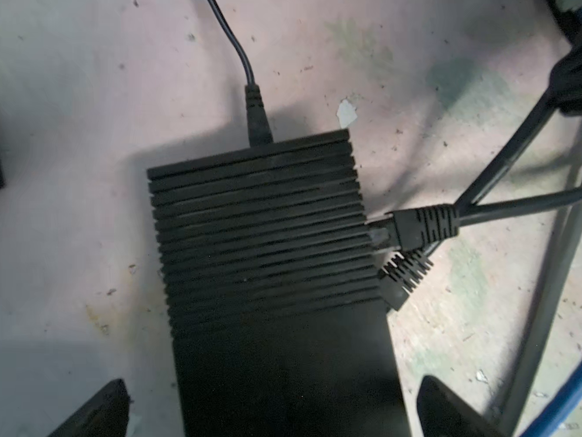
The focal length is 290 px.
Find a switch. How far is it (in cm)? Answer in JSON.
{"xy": [261, 229], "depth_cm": 9.0}
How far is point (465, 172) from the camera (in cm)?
13.7
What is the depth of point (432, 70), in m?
0.139
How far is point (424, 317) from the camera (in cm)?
12.8
